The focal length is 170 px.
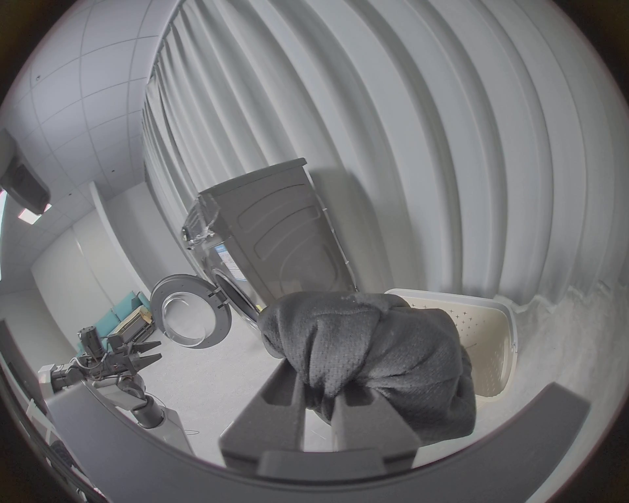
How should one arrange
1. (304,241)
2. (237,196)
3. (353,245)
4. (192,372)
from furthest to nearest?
(192,372) → (353,245) → (304,241) → (237,196)

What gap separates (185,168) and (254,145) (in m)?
1.005

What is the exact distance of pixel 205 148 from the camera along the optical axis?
1.009m

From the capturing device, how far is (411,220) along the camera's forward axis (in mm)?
647

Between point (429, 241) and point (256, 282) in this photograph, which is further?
point (429, 241)

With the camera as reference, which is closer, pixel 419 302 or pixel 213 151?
pixel 419 302

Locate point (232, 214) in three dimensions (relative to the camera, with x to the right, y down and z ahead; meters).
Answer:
(-0.202, -0.088, 0.388)

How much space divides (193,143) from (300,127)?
3.510 feet

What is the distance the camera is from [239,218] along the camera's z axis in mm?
402

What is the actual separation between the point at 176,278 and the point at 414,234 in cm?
111.7

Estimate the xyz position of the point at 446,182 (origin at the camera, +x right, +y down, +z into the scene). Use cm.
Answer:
(43.6, -22.6, 45.3)

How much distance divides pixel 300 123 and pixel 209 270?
75.6 cm

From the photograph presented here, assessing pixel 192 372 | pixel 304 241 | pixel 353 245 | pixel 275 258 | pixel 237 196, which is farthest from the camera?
pixel 192 372

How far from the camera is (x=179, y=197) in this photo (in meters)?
1.403

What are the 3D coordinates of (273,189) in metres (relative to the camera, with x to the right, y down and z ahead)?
(-0.124, -0.184, 0.484)

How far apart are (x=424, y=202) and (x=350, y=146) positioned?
0.338m

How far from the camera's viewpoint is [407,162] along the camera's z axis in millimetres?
518

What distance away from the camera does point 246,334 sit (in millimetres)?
1175

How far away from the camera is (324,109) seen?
0.537 metres

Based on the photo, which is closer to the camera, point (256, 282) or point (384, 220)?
point (256, 282)

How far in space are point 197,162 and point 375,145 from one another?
54.57 inches

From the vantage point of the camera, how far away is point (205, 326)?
780 millimetres

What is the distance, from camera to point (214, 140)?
91.5cm
